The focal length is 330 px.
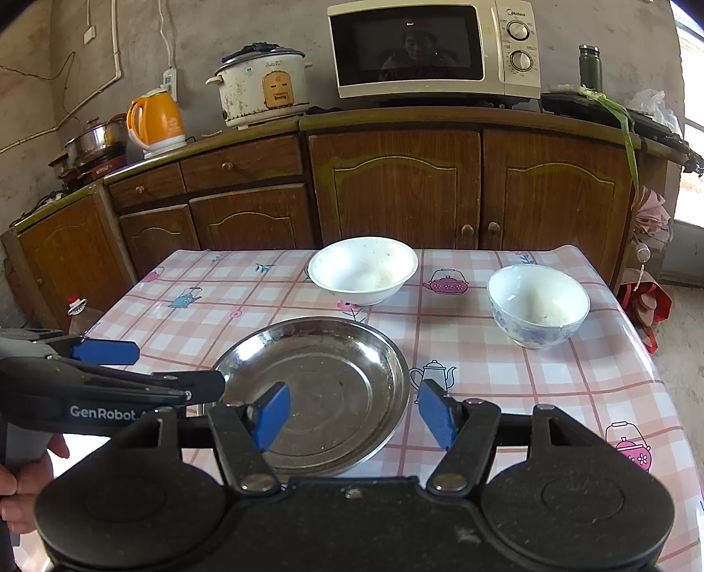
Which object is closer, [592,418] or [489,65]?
[592,418]

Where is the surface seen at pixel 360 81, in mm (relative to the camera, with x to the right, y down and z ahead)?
(16, -511, 607)

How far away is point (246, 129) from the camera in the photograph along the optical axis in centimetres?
67.0

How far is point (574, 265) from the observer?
45.0 centimetres

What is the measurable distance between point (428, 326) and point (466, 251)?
0.218 metres

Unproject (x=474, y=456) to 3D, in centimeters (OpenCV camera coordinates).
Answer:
(2.7, 3.3, 6.5)

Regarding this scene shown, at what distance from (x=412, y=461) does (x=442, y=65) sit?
0.726 metres

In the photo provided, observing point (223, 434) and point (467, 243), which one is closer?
point (223, 434)

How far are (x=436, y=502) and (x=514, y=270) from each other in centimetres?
39.4

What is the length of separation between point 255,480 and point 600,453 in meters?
0.077

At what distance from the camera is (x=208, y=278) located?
58.0 centimetres

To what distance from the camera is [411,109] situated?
0.553 meters

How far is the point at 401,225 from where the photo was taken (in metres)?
0.710

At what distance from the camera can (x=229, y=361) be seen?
0.353 m

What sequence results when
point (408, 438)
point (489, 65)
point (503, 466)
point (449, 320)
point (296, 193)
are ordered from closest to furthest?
point (503, 466) < point (408, 438) < point (449, 320) < point (489, 65) < point (296, 193)

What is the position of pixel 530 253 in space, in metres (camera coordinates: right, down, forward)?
(0.319, -0.100, 0.521)

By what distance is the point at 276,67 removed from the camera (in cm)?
69.9

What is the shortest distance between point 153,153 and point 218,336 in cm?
83.9

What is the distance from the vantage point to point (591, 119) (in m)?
0.478

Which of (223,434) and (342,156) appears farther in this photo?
(342,156)

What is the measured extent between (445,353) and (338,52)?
678 millimetres

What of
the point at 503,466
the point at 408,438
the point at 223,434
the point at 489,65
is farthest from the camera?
the point at 489,65

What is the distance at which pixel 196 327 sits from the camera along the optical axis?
1.503 ft
